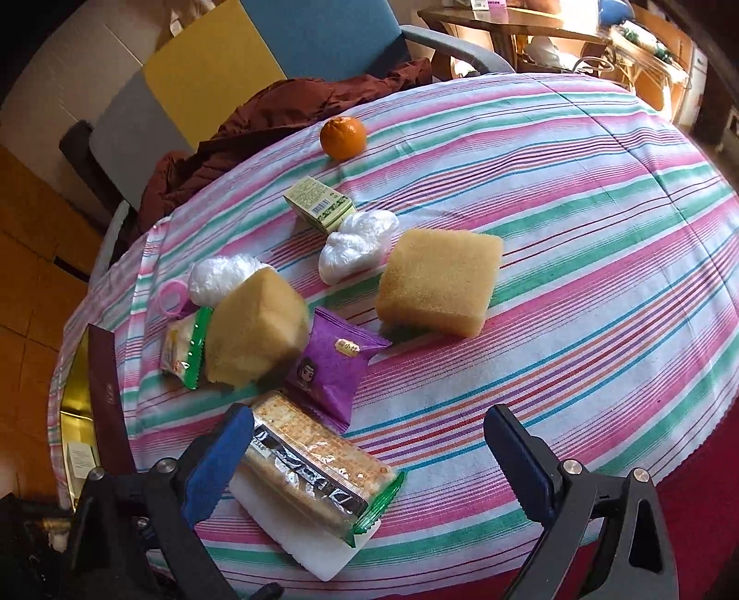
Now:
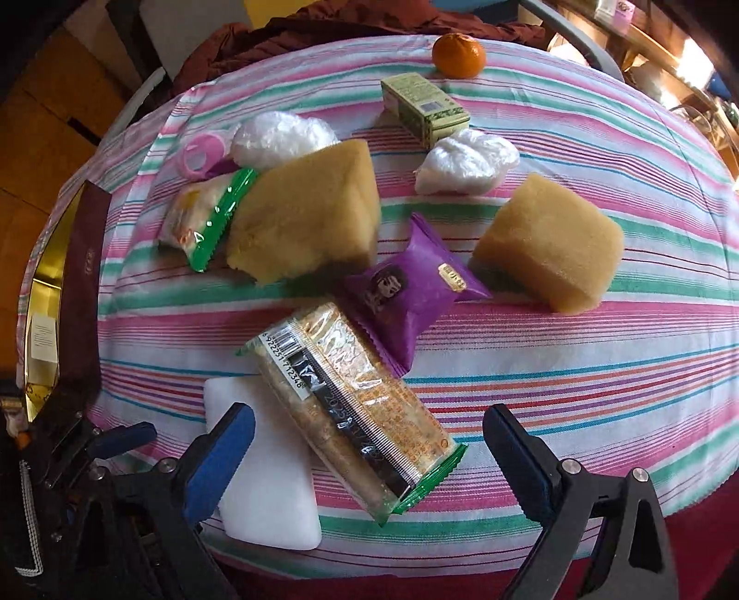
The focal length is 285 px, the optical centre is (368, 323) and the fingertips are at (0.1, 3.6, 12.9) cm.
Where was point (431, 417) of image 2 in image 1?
[368, 455]
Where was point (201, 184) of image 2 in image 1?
[178, 323]
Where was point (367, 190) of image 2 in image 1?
[281, 304]
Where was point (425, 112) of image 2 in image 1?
[316, 215]
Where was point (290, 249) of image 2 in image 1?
[244, 361]
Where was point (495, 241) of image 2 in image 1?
[381, 306]
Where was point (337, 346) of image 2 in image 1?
[290, 424]
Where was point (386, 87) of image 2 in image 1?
[288, 200]
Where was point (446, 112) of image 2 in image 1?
[331, 207]
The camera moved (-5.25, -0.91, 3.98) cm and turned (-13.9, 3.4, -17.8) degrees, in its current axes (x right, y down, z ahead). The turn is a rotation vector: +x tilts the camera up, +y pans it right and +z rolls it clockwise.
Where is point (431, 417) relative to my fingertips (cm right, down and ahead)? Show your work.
In image 1: (368, 455)
Lens distortion: small
Corrected for the turn = (368, 455) rotated by (13.9, -3.4, 17.8) degrees = (324, 371)
Shift in x = 324 - 431 = -107 px
Pixels from centre = 324 - 368 = -44 px
Depth = (focal length * move right - pixels from centre * move ahead) / shift = (285 * (-5.25) - (-44) * 3.98) / (-107) = (-1496.25 - (-175.12)) / (-107) = -1321.13 / (-107) = 12.3 cm
Right of the camera ≈ 2.9 cm
Down from the camera ≈ 4.3 cm
Offset = (right, down, depth) - fingertips = (2.9, 4.3, 12.3) - (0.1, 3.6, 12.9) = (2.8, 0.7, -0.6) cm
Is that point where the fingertips would close? maybe
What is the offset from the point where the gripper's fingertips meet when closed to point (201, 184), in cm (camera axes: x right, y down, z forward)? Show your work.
In image 1: (178, 323)
Lens distortion: too large to triangulate
Depth ≈ 13.9 cm
Right of the camera ≈ -10.4 cm
Down from the camera ≈ -8.7 cm
Offset = (right, down, depth) - fingertips = (-10.4, -8.7, 13.9) - (0.1, 3.6, 12.9) = (-10.5, -12.3, 1.0) cm
Is that point where the fingertips would close? no
